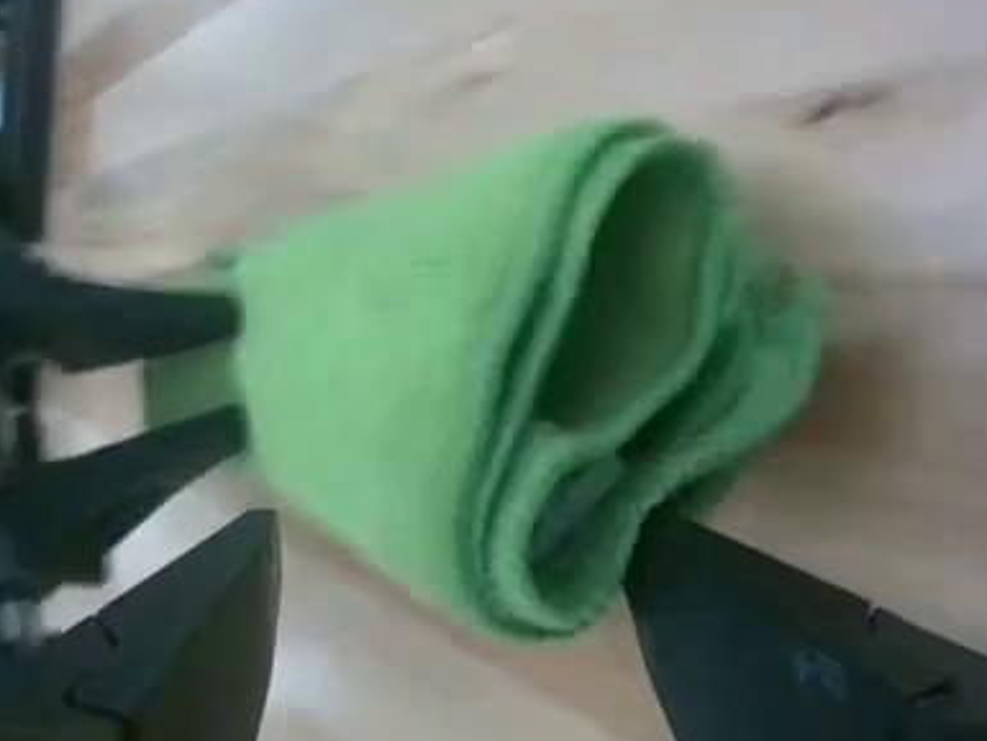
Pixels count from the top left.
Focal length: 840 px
Prompt: Euclidean distance, fingertips → the green towel near (514,365) in centimetres?
Response: 2.4 cm

